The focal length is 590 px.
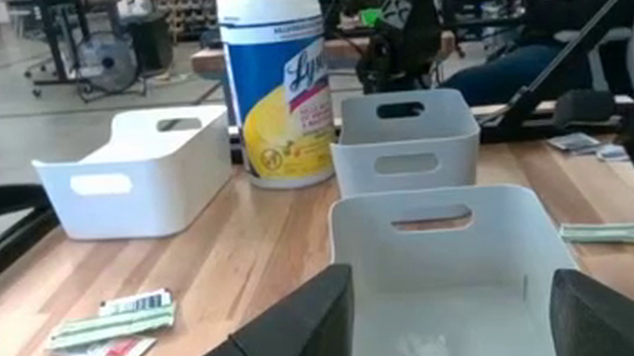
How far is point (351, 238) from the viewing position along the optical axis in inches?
16.93

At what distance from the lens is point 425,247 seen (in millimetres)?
428

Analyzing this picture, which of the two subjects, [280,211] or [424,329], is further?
[280,211]

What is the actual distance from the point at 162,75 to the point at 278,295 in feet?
14.623

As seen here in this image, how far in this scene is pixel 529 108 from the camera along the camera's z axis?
0.781 meters

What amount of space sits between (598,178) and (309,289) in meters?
0.595

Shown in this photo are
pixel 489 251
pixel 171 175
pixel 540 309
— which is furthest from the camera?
pixel 171 175

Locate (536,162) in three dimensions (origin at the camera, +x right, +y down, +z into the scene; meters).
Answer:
(0.264, -0.019, 0.678)

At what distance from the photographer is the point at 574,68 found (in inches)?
30.42

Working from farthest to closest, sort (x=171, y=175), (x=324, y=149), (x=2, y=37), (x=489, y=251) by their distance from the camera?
(x=2, y=37), (x=324, y=149), (x=171, y=175), (x=489, y=251)

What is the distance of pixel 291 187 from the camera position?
0.719 metres

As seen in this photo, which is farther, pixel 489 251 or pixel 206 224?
pixel 206 224

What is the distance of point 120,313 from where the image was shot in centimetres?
48.7

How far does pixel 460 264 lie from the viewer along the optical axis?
43.0 centimetres

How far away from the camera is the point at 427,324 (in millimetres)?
407

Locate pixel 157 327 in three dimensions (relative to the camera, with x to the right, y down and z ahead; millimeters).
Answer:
(-119, 114, 464)

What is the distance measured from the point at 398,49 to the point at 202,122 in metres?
0.266

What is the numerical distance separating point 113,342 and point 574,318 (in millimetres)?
423

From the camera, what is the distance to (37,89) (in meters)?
5.276

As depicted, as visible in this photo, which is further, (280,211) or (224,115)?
(224,115)

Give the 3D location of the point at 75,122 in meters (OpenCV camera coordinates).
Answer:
(-1.618, -0.372, 4.316)

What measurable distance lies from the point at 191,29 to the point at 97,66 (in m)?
0.737

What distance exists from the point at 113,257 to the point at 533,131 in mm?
538
